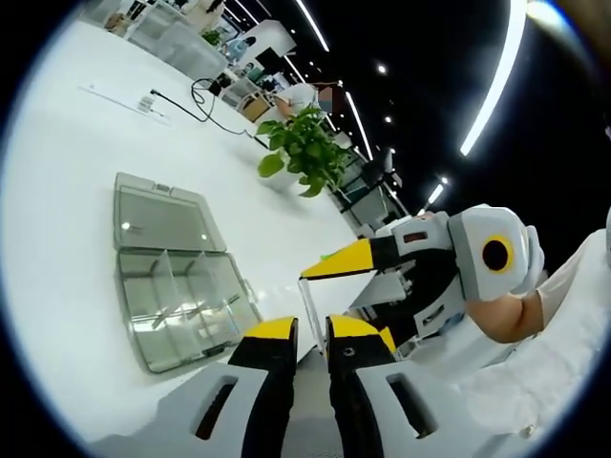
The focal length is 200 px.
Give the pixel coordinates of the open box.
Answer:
(125,304)

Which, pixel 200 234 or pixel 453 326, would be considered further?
pixel 453 326

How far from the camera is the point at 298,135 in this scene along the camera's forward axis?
24.41 inches

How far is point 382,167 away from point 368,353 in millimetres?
2278

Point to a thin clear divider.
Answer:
[309, 310]

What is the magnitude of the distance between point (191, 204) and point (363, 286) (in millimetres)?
874

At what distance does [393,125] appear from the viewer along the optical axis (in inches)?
159.88

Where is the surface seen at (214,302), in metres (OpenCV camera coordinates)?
(-0.130, 0.101, 0.238)

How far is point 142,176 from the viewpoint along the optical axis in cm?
23.3

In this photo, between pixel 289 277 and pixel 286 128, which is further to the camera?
pixel 286 128

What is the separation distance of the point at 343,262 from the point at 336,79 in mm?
5839

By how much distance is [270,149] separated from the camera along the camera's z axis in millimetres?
635

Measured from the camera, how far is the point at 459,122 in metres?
2.280

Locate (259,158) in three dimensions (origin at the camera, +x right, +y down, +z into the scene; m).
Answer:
(-0.219, -0.299, 0.812)

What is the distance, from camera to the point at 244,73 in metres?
2.763

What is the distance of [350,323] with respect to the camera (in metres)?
0.096

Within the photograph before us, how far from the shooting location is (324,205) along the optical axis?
55.61 inches

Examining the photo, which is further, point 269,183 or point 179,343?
point 269,183

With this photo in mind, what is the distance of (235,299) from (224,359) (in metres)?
0.085
